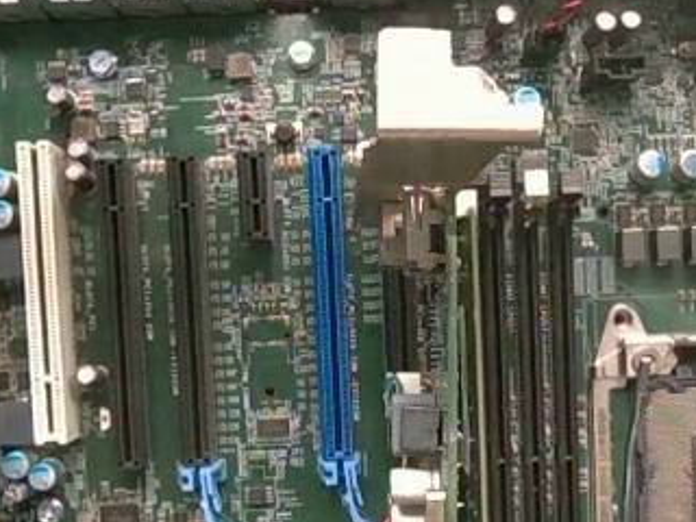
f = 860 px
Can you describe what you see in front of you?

I see a close view of a green circuit board with several long expansion slots, memory slots, small capacitors and a card plugged in upright.

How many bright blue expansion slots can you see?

Just one

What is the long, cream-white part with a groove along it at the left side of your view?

An expansion slot

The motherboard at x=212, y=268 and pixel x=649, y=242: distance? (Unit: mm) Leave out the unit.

131

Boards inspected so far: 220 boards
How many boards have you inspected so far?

I have inspected 220 boards so far.

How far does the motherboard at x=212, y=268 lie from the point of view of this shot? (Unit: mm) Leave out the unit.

257

